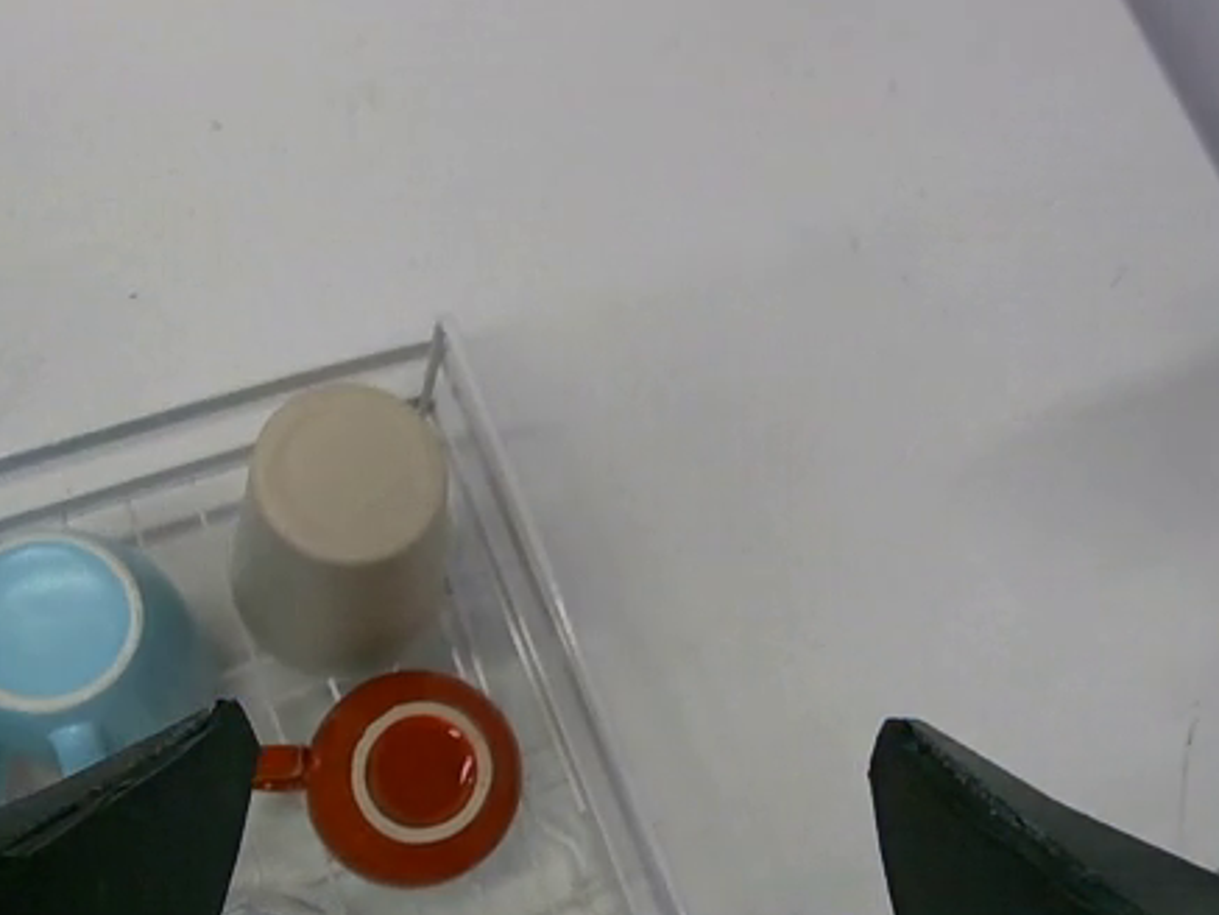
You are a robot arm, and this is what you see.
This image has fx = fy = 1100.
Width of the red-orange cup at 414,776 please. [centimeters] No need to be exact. My estimate is 8 cm.
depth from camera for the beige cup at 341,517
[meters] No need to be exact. Depth: 0.34 m.
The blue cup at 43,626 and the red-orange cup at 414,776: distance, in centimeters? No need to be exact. The distance is about 13 cm.
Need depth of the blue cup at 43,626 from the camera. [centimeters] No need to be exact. Depth: 33 cm.
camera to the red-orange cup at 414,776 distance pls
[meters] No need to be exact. Around 0.40 m.
